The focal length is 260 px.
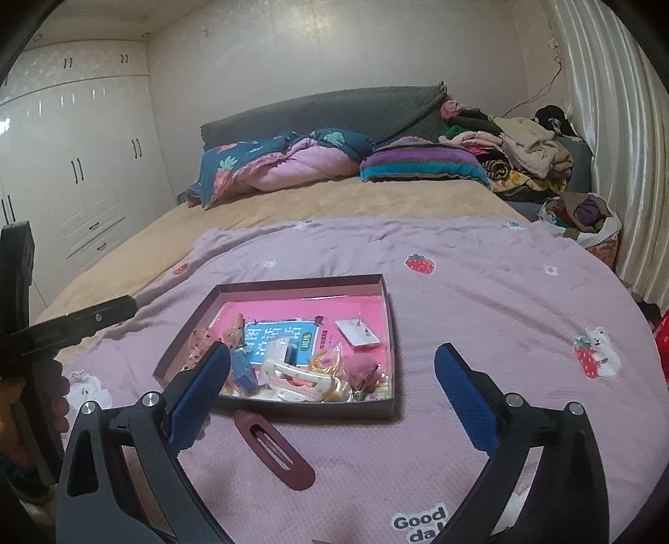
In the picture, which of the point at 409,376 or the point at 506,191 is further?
the point at 506,191

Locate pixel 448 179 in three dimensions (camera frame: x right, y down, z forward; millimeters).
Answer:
(546, -448, 1057)

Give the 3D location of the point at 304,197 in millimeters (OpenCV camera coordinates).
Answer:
(-122, -335, 1077)

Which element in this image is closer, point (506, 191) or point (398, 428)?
point (398, 428)

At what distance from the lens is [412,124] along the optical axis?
5.524ft

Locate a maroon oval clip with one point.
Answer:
(274, 449)

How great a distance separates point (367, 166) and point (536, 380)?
1152 mm

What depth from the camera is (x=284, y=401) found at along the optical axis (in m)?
0.227

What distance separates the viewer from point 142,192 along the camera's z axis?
204.8 centimetres

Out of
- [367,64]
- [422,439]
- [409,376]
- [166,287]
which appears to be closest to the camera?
[422,439]

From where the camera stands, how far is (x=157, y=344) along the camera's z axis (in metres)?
0.369

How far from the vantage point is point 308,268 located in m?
0.511

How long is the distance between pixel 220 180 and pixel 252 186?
18.3cm

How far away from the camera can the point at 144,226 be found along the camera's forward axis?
6.904ft

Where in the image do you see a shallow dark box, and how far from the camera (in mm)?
(391, 343), 280 mm

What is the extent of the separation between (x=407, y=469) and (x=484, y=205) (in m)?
0.827

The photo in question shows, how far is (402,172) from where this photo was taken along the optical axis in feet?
3.574

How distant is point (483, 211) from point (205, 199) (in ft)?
4.438

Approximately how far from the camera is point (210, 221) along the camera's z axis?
1.034 metres
